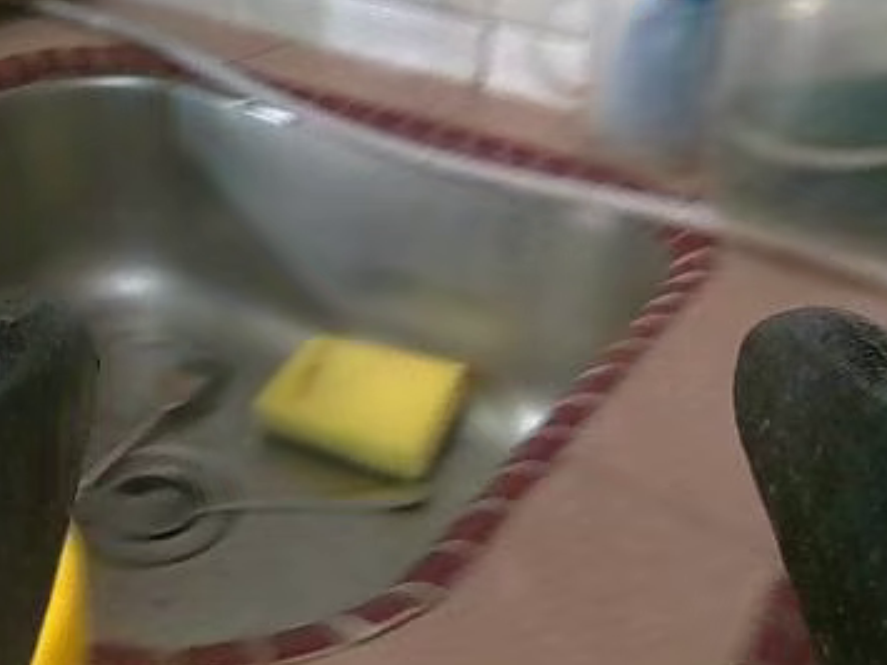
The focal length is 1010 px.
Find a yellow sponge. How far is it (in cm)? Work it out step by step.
Position in the image: (363, 401)
Opposite edges: (270, 381), (449, 425)
Apparent size = √((449 − 270)² + (425 − 381)²) = 184 px
True size ≈ 10.1 cm
Distance from the camera = focal length × true size ÷ apparent size = 1010 × 10.1 ÷ 184 = 55.4 cm
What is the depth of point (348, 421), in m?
0.52
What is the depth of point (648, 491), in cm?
26.9
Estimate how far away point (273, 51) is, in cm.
61.6
